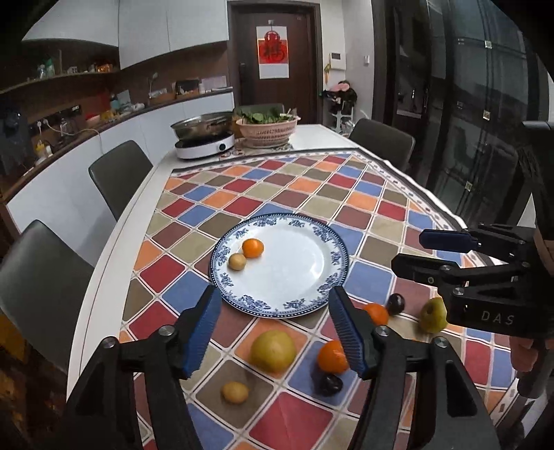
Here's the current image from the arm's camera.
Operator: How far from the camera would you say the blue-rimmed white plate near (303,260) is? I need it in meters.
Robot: The blue-rimmed white plate near (303,260) sits about 0.337 meters away.
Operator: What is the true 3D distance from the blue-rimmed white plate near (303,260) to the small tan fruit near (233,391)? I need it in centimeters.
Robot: Around 22.1 centimeters, point to point.
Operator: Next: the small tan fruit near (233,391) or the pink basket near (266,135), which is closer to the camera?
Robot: The small tan fruit is closer to the camera.
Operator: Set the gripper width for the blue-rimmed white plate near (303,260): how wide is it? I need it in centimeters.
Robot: Something like 21.4 centimeters.
